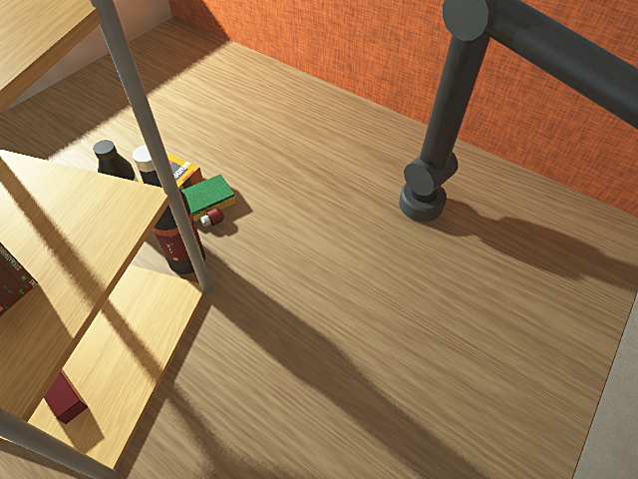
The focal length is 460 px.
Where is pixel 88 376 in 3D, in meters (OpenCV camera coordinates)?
(-0.312, 0.186, 0.622)

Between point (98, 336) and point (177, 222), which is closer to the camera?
point (177, 222)

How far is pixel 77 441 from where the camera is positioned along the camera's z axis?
1.879 feet

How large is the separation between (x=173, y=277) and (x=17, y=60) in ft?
1.45

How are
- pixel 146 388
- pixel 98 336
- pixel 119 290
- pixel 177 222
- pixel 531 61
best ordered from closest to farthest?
pixel 531 61 → pixel 177 222 → pixel 146 388 → pixel 98 336 → pixel 119 290

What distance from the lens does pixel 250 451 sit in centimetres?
57.8

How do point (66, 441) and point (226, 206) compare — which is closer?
point (66, 441)

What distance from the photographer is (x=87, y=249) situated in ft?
1.58

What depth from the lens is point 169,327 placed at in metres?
0.67

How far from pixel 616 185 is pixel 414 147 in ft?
1.18

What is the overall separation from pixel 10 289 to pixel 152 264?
0.31m

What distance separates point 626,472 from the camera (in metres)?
1.19

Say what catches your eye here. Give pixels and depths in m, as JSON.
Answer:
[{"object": "plug", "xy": [212, 218], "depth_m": 0.774}, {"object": "block", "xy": [65, 399], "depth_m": 0.576}, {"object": "sponge", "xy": [208, 196], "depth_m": 0.800}]

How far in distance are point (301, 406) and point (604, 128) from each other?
25.37 inches

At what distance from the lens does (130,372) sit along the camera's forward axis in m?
0.62

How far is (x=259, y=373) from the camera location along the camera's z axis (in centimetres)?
63.8

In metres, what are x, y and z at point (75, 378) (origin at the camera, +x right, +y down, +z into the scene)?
(-0.329, 0.188, 0.620)

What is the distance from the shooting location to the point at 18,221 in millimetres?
505
